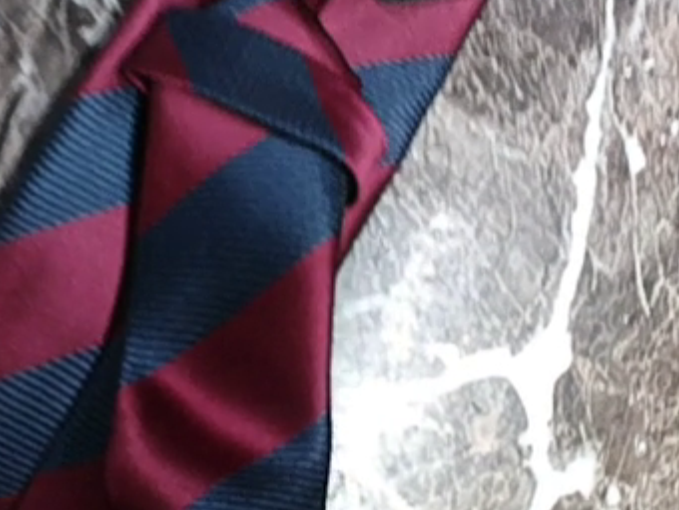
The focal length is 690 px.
1. Measure how far pixel x=676, y=51 and pixel x=192, y=387 are from each other.
A) 5.9in B) 10.2in C) 2.0in D) 3.5in
A
2. Q: distance between pixel x=450, y=469 and pixel x=448, y=401?
0.5in
3. How much larger is the depth of pixel x=676, y=51 than that of pixel x=296, y=217?
A) 2.4in B) 1.4in
A
4. Does the camera see pixel x=448, y=401 at a greater distance than pixel x=192, y=387?
A) No B) Yes
B
5. What's the depth of pixel x=78, y=41 in this frame?
A) 7.9in B) 2.5in C) 4.4in D) 14.2in
C
